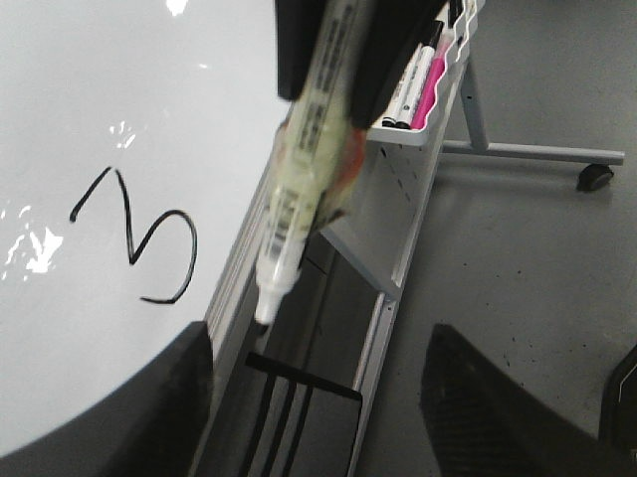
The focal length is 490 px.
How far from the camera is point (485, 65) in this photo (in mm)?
1341

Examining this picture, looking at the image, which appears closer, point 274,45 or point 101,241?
point 101,241

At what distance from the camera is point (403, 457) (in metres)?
0.997

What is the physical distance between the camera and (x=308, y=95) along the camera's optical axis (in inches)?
5.02

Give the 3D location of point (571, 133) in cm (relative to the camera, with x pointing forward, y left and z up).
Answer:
(116.8, -59.6, 20.0)

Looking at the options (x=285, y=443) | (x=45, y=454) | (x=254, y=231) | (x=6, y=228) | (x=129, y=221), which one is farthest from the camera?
(x=285, y=443)

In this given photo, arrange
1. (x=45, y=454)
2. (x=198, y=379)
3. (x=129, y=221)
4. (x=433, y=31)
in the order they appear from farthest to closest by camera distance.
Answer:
(x=433, y=31) > (x=129, y=221) > (x=198, y=379) > (x=45, y=454)

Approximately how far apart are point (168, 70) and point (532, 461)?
31.3 centimetres

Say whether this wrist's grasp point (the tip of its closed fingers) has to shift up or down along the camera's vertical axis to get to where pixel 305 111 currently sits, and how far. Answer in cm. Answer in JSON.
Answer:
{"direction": "up", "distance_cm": 6.1}

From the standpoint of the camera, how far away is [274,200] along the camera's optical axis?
143 mm

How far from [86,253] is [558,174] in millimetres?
1105

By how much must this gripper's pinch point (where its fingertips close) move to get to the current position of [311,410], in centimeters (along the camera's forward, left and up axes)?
(38.9, 0.8, -16.4)

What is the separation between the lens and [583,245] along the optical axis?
105.4cm

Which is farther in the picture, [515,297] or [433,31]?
[515,297]

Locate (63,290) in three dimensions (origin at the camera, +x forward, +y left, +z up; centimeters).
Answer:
(27.7, 14.3, -4.0)

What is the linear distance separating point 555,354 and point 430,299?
271 millimetres

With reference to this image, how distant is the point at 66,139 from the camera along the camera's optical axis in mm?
286

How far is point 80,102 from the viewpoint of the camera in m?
0.292

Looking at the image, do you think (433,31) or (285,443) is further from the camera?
(433,31)

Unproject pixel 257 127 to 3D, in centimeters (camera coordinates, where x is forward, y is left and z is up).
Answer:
(35.0, 4.4, 6.5)

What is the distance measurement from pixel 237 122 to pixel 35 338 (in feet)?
0.588

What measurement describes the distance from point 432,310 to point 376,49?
1057 millimetres

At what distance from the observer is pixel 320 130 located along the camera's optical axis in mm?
129

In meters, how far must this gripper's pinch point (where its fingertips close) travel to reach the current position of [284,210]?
0.044

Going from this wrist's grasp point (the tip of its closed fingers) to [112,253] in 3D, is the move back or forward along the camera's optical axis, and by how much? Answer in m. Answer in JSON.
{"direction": "forward", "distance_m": 0.176}

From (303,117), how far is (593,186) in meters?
1.127

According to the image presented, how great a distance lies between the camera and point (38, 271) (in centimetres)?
27.2
